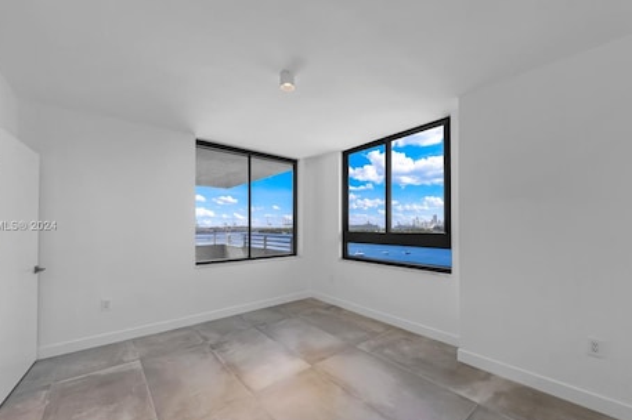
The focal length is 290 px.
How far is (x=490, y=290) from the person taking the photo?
8.02ft

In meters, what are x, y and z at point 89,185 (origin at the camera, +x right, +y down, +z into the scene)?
(-2.36, -0.23, 3.08)

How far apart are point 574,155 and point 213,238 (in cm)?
541

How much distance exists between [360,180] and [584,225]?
107 inches

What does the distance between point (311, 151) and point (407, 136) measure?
1502 millimetres

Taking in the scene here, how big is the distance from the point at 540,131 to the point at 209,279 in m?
3.88

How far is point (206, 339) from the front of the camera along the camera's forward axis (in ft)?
10.4

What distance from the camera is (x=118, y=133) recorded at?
10.7ft

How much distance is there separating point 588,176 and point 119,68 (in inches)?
138

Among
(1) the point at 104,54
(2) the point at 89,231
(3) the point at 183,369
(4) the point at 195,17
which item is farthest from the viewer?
(2) the point at 89,231

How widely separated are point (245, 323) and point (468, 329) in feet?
8.49

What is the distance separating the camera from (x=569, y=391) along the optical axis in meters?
1.96

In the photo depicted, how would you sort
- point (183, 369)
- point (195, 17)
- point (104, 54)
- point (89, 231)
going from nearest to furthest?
point (195, 17), point (104, 54), point (183, 369), point (89, 231)

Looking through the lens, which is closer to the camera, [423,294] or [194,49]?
[194,49]

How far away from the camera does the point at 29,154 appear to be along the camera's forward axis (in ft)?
8.40

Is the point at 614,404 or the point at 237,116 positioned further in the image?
the point at 237,116

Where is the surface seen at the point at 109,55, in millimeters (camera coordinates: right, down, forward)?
(-1441, -1068, 2132)

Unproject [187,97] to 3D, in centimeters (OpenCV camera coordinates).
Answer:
(-118, -102, 275)

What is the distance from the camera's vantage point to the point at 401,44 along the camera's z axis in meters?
1.97

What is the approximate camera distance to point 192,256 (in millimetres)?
3704

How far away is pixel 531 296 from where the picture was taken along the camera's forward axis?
7.20 ft

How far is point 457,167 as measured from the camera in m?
3.09

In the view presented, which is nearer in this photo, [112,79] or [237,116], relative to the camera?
[112,79]
